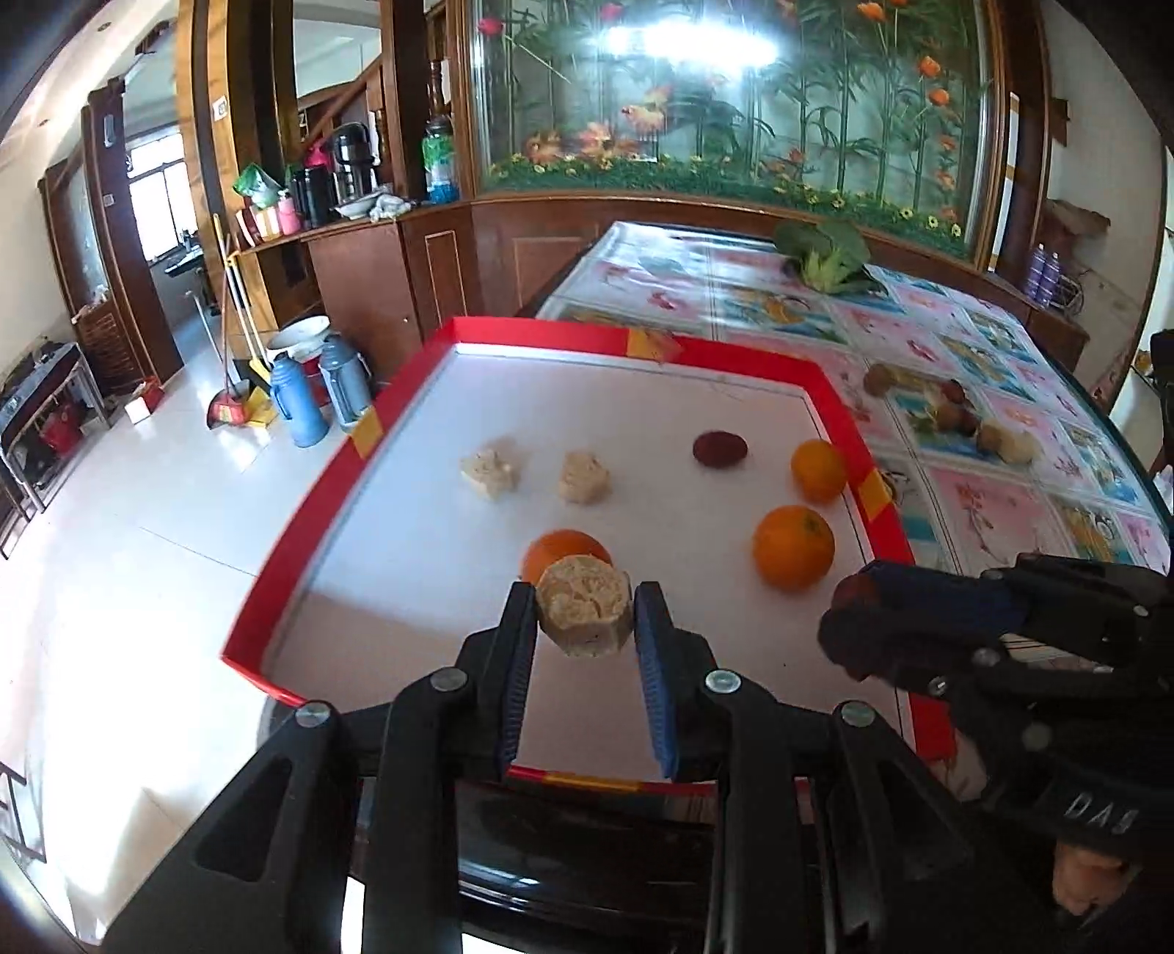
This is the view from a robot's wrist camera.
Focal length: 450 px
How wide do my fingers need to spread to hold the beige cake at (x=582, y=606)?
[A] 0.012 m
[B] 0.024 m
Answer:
[B]
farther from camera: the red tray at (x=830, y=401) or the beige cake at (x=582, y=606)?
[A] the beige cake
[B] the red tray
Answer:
[B]
